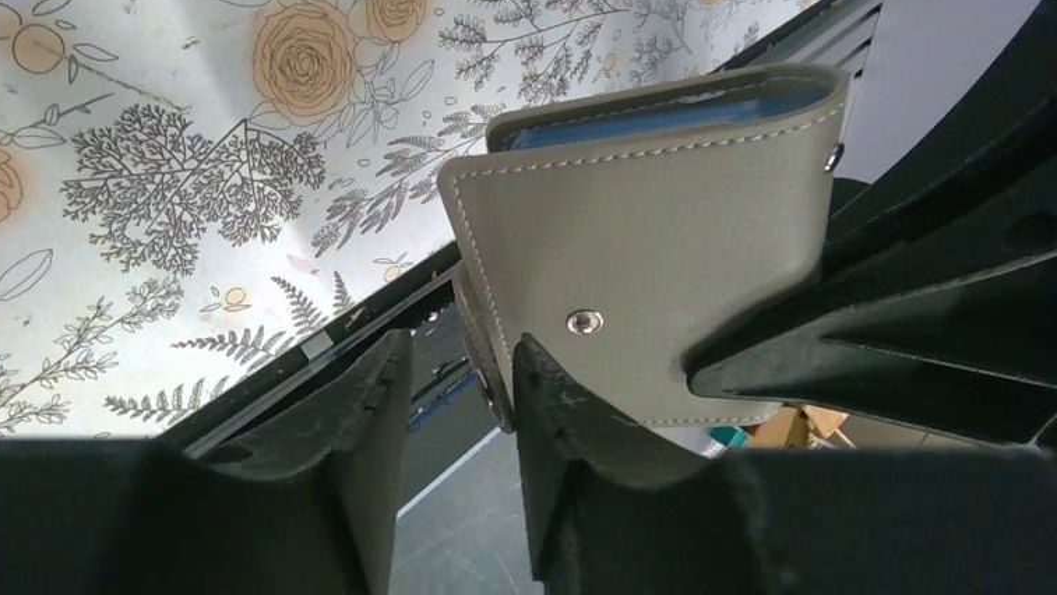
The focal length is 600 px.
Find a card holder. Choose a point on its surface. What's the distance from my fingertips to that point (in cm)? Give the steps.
Where the fingertips would meet: at (458, 342), depth: about 14.9 cm
Card holder: at (640, 218), depth: about 12.8 cm
Forward = object depth - fingertip depth = 12.8 - 14.9 = -2.1 cm
Right of the fingertips: about 3.9 cm
Down from the fingertips: about -2.9 cm
Total distance = sqrt(forward^2 + right^2 + down^2) = sqrt((-2.1)^2 + 3.9^2 + (-2.9)^2) = 5.3 cm
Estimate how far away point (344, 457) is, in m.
0.071
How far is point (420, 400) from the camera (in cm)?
33.3
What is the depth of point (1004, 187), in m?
0.123
